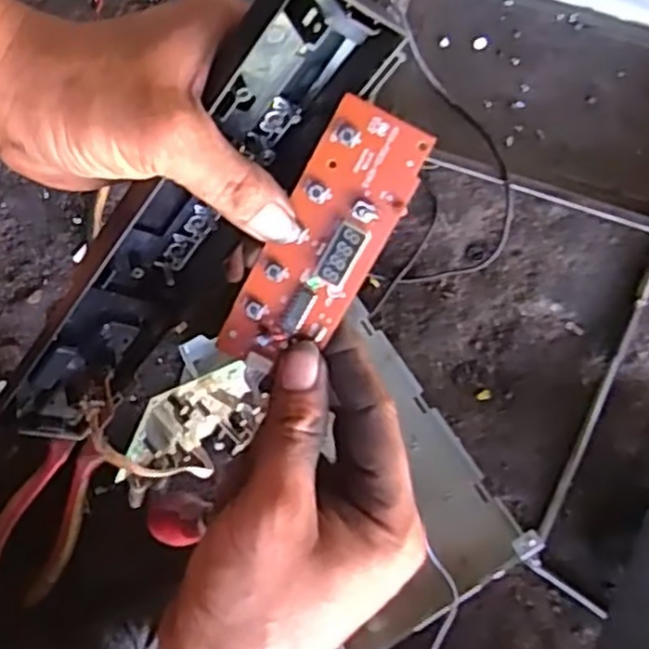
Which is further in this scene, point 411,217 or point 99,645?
point 411,217

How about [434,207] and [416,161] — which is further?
[434,207]

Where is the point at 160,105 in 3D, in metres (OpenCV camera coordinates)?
(-0.057, -0.076, 0.243)

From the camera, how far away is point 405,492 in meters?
0.30

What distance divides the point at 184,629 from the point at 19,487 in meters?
0.37

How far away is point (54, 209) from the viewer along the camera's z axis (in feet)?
2.15

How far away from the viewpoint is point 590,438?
25.62 inches

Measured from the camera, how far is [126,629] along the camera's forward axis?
54.0 centimetres

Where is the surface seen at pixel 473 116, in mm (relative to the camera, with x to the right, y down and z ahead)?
(145, -205, 710)

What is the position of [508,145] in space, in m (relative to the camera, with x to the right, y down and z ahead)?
(0.177, -0.175, 0.708)

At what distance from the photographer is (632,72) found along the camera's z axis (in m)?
0.73

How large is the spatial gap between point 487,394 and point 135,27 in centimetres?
48.7

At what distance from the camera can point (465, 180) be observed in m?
0.69

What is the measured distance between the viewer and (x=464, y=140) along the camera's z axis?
694 millimetres

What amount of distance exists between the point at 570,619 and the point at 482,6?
0.56 m

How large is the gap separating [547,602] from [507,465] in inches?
4.04

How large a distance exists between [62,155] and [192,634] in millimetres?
177

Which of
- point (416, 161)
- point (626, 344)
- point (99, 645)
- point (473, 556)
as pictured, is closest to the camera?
point (416, 161)

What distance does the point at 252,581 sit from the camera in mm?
272

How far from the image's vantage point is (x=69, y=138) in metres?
0.25

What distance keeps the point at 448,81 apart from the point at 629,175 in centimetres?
19.2

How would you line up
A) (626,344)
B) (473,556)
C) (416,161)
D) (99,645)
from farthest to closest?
(626,344)
(473,556)
(99,645)
(416,161)

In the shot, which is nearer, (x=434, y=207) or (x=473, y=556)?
(x=473, y=556)
